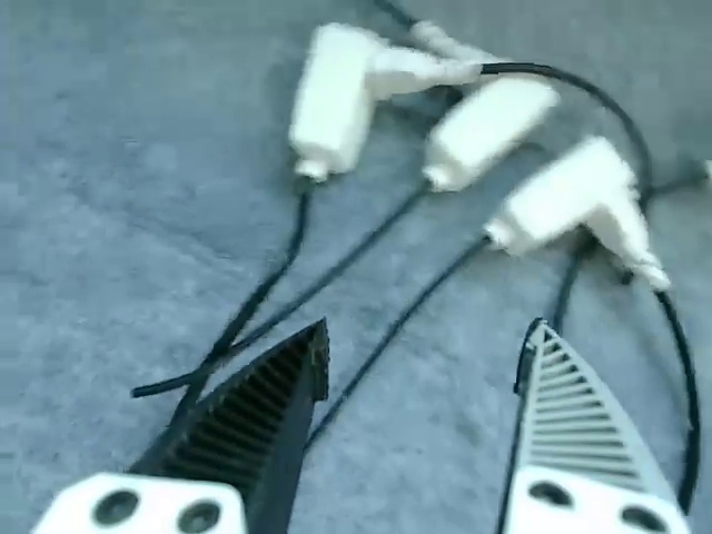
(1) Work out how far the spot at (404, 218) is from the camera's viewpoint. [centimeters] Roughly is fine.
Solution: 21
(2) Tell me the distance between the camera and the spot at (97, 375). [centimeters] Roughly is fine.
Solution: 19
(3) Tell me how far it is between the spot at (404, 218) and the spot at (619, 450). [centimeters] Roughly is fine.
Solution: 13
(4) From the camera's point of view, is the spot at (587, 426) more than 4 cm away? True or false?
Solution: True
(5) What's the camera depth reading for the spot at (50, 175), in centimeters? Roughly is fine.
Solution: 20
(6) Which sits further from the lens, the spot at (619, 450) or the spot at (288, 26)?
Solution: spot at (288, 26)
